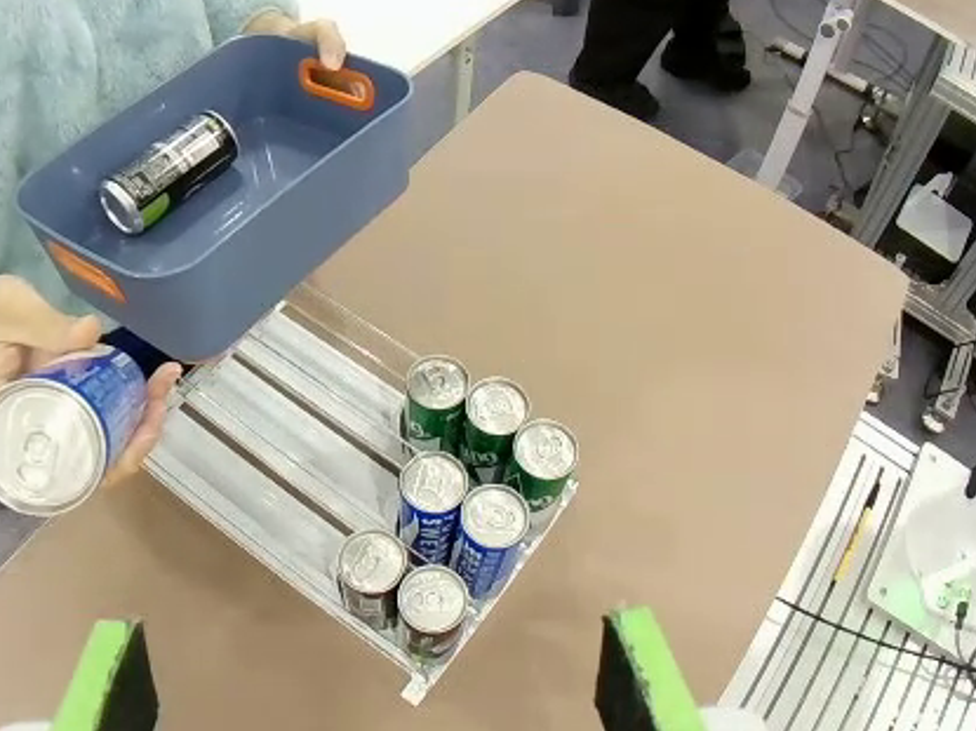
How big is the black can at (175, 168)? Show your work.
Physical size ≈ 12.4 cm
Opposite edges: (108, 217), (231, 129)
Apparent size = √((231 - 108)² + (217 - 129)²) = 151 px
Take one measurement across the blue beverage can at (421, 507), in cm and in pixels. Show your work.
Physical size ≈ 4.5 cm
Opposite edges: (400, 506), (459, 511)
Apparent size = √((459 - 400)² + (511 - 506)²) = 59 px
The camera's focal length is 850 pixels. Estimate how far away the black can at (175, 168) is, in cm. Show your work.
Depth = focal length · physical size / apparent size = 850 · 12.4 / 151 = 69.8 cm
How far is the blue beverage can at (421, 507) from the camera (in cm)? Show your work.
Depth = focal length · physical size / apparent size = 850 · 4.5 / 59 = 64.8 cm
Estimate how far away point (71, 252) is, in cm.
54.1
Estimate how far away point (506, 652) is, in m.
0.703
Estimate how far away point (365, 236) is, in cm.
95.0
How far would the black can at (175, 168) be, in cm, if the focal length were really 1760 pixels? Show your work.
Depth = focal length · physical size / apparent size = 1760 · 12.4 / 151 = 144.5 cm
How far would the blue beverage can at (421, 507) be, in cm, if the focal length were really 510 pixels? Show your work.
Depth = focal length · physical size / apparent size = 510 · 4.5 / 59 = 38.9 cm
